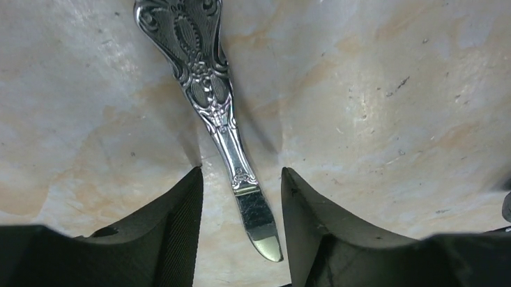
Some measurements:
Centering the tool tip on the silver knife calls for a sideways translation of 1.9 cm to the left.
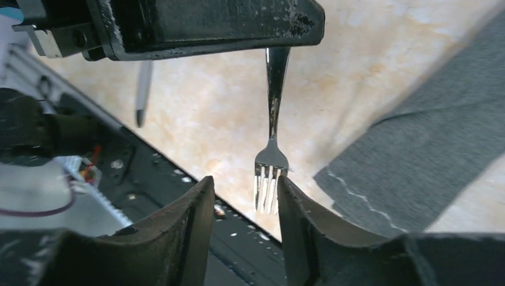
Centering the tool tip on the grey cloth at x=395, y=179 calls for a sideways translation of 12.9 cm to the right.
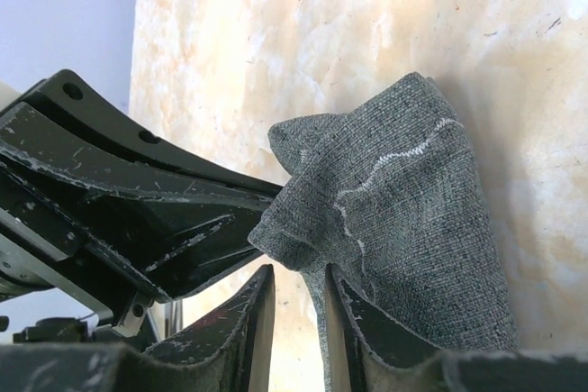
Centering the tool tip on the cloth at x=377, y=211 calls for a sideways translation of 2.7 cm to the right.
